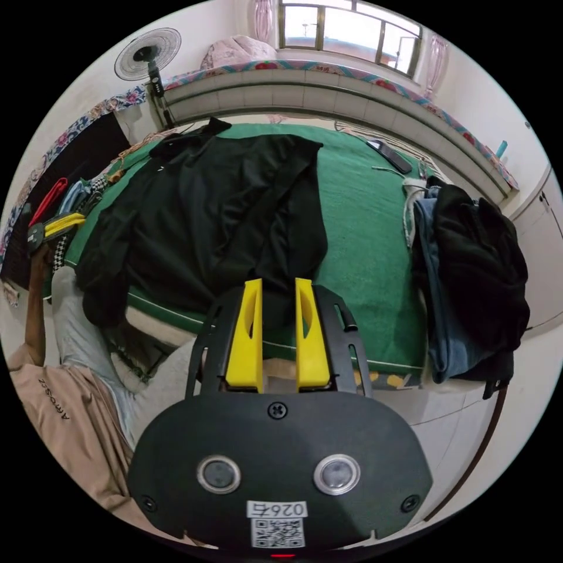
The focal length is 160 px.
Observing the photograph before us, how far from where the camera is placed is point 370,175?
14.34 inches

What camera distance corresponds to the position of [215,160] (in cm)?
36.2

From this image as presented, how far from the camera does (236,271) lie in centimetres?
26.0

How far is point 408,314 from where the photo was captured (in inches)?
9.56

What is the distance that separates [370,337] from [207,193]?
1.463ft

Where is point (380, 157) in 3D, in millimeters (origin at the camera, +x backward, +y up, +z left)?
(-406, 438, -340)

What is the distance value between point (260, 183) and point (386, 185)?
344mm

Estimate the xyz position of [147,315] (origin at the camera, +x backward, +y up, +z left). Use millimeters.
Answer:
(-251, -60, 262)

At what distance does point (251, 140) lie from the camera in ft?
1.255

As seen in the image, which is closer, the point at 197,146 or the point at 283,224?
the point at 283,224

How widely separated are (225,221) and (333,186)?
0.849 ft

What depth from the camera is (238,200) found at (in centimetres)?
31.1

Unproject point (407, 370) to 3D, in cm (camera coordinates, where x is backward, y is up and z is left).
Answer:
(-21.4, -15.0, -21.8)

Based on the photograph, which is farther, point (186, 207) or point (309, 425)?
point (186, 207)

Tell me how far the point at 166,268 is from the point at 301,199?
0.972 feet

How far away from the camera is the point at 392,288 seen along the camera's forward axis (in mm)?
258

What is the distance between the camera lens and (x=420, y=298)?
25.1 centimetres

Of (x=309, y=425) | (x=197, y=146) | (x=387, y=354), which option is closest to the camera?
(x=309, y=425)

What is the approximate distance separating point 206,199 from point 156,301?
242 millimetres

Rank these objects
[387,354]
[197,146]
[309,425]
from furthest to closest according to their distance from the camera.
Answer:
[197,146], [387,354], [309,425]

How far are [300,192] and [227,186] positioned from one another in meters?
0.172

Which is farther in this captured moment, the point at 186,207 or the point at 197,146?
the point at 197,146

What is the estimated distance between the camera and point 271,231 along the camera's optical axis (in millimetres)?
274
